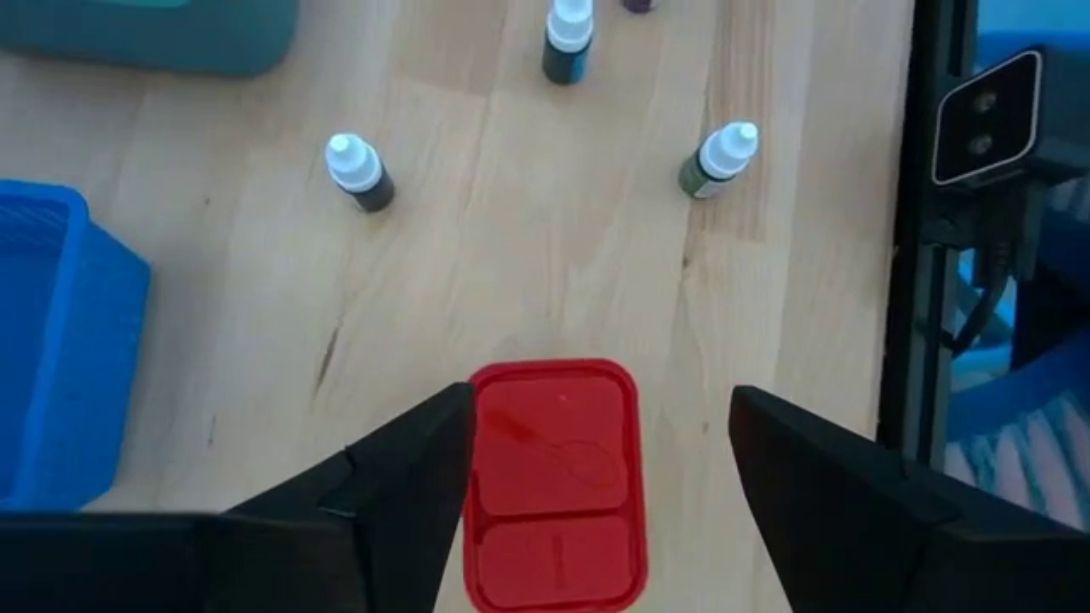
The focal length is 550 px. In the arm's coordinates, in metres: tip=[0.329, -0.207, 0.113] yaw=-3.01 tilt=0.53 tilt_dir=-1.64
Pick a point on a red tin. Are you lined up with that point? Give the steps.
Red tin: at (554, 486)
Going straight down, the gripper lands at: (573, 408)
Error right in the image ~ -0.006 m
Error up in the image ~ -0.019 m
Image right, in the arm's axes = (cos(yaw), sin(yaw)) = (cos(-3.01), sin(-3.01)) = (-0.991, -0.131)
Image up, in the arm's axes = (-sin(yaw), cos(yaw)) = (0.131, -0.991)
Move = error right * image right + error up * image up = -0.006 * (-0.991, -0.131) + (-0.019) * (0.131, -0.991) = (0.003, 0.020) m
Goal = tip + move = (0.329, -0.207) + (0.003, 0.020) = (0.332, -0.187) m
Distance to move = sqrt(0.003**2 + 0.020**2) = 0.02022 m
Lined up (within 0.02 m)? 0.02022 >= 0.02, so no
